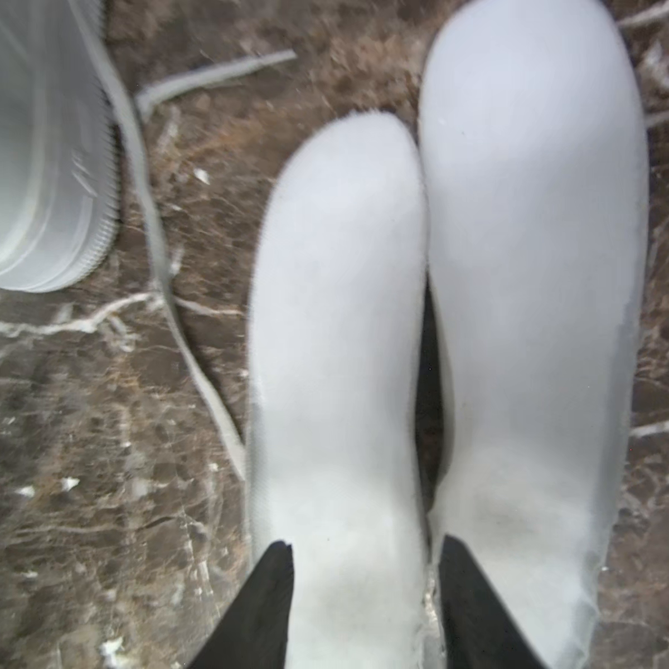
<question>To approach the wider white insole located at (x=531, y=260) from its side facing away from the gripper, should you come in from the right or left, in the camera's view?</question>
<answer>Right</answer>
<question>After trading the spots of the slim white foam insole located at (x=339, y=302) and the wider white insole located at (x=531, y=260), which way would the wider white insole located at (x=531, y=260) have moved in the picture, right or left?</question>
<answer>Left</answer>
